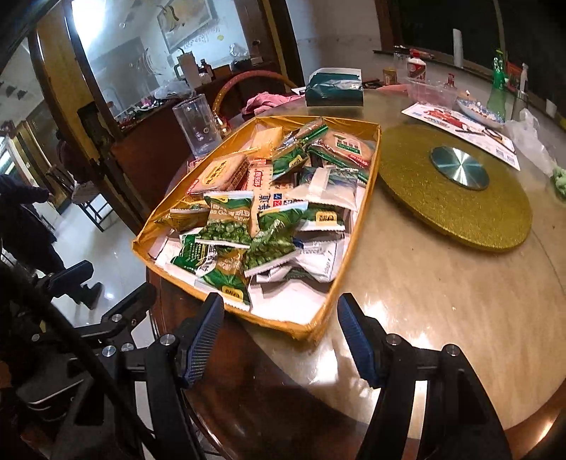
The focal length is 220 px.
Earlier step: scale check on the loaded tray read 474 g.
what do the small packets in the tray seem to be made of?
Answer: thin plastic or foil wrapping
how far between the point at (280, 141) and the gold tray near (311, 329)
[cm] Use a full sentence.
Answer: The distance from the point at (280, 141) to the gold tray near (311, 329) is 28 cm.
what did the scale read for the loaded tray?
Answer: The scale read 474 g.
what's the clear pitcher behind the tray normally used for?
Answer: holding and pouring drinks
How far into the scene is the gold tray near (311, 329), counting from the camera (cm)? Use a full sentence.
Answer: Measured from the camera, the gold tray near (311, 329) is 12 cm away.
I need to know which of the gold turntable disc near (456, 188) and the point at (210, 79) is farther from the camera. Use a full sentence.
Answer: Of the gold turntable disc near (456, 188) and the point at (210, 79), the one with the larger depth is the point at (210, 79).
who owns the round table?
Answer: Can't tell who owns it from the photo.
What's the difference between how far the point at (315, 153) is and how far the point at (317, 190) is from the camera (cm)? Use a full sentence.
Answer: The point at (315, 153) sits deeper in the scene than the point at (317, 190), by 6 cm.
